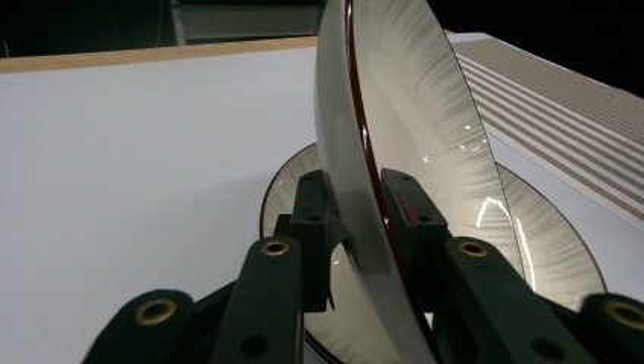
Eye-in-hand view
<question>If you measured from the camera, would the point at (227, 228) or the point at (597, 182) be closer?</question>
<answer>the point at (227, 228)</answer>
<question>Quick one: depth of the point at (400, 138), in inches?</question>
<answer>roughly 7.2 inches</answer>
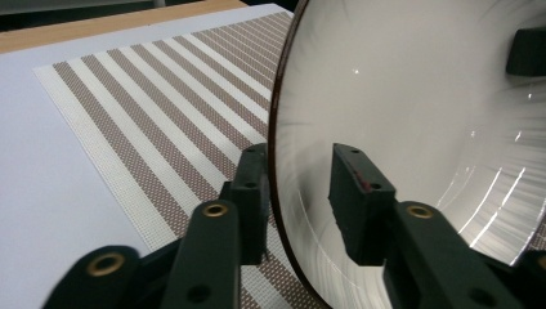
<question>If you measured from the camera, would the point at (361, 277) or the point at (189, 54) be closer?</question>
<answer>the point at (361, 277)</answer>
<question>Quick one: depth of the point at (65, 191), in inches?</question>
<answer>roughly 6.3 inches</answer>
